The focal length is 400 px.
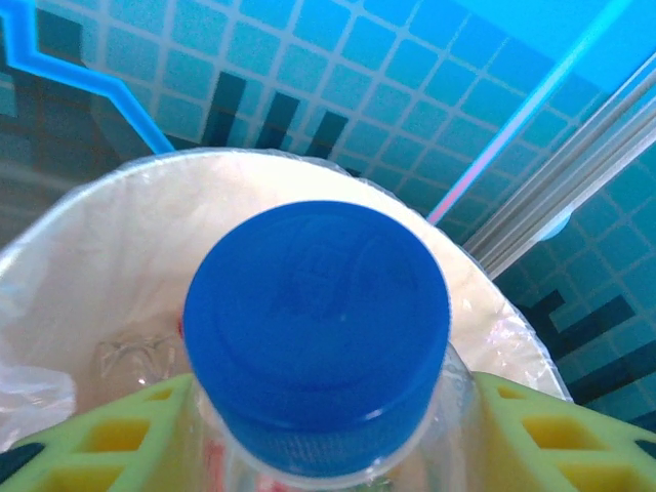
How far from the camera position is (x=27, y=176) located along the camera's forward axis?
0.33 m

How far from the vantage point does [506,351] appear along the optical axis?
24.0 centimetres

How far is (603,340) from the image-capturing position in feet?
1.11

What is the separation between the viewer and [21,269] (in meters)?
0.14

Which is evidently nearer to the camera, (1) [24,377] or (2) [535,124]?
(1) [24,377]

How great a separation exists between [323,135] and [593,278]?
271 mm

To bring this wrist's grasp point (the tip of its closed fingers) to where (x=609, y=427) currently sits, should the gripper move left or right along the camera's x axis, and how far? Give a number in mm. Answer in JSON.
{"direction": "right", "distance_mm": 43}

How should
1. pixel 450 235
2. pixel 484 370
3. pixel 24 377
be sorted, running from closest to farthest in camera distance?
pixel 24 377
pixel 484 370
pixel 450 235

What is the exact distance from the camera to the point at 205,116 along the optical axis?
1.027ft

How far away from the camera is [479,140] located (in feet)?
1.18

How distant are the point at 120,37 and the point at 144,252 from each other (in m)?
0.15

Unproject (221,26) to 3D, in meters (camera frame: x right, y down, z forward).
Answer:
(-0.072, -0.150, 0.267)

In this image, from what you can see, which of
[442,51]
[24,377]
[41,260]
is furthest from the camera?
[442,51]

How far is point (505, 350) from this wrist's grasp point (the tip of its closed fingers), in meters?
0.18

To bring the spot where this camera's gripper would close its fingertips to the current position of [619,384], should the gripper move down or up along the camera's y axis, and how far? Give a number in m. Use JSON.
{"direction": "down", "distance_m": 0.074}

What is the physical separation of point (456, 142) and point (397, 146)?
0.179 feet

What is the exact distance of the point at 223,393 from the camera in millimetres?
54

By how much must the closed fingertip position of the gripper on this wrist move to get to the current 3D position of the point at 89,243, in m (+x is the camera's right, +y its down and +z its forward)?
(-0.106, -0.038, 0.081)

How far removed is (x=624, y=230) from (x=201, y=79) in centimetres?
36.5

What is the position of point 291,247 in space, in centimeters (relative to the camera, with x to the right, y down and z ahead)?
(-0.6, 0.0, 6.6)

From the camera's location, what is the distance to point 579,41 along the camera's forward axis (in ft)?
0.99

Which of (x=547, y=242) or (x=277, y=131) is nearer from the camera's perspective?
(x=277, y=131)

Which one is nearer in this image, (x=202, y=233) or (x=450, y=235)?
(x=202, y=233)

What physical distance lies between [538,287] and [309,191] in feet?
0.89

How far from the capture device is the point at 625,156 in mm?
343

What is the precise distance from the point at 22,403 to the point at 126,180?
99mm

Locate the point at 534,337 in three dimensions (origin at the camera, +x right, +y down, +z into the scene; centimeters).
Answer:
(11.9, 5.1, 23.2)
